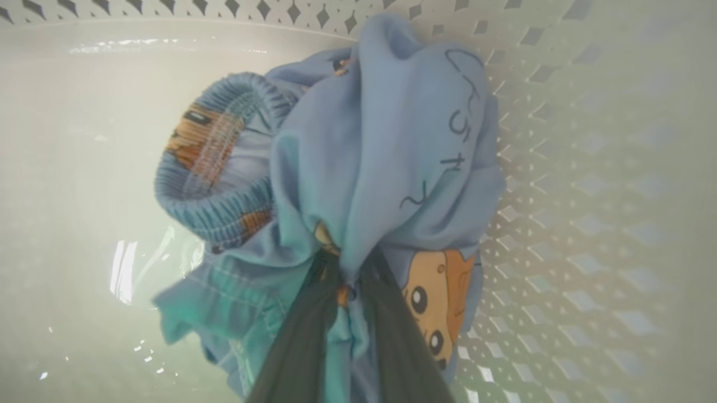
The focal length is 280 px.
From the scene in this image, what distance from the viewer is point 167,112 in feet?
0.433

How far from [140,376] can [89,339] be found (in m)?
0.033

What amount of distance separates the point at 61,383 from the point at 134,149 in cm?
13.0

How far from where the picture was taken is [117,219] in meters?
0.134

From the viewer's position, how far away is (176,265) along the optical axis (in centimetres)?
14.2

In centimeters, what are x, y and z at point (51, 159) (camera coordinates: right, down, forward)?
(-14.4, -1.5, 12.3)

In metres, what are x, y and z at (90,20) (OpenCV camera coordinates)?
(-0.105, -0.068, 0.102)

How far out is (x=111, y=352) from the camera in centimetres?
13.8

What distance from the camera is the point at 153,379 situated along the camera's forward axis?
0.469 feet

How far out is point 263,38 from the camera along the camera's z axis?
11.9cm

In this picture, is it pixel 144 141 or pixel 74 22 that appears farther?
pixel 144 141

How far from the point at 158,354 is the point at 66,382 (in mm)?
48

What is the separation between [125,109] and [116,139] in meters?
0.015

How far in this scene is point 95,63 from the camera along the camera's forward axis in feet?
0.388

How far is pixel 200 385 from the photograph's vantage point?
0.148 metres

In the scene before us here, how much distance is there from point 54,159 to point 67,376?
11.3 cm

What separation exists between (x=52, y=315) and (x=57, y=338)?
0.50 inches

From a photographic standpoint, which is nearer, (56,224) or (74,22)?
(74,22)

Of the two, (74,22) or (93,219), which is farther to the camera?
(93,219)

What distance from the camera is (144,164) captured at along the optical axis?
0.133 m

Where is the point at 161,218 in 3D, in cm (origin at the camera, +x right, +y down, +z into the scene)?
(-9.9, 1.4, 13.9)
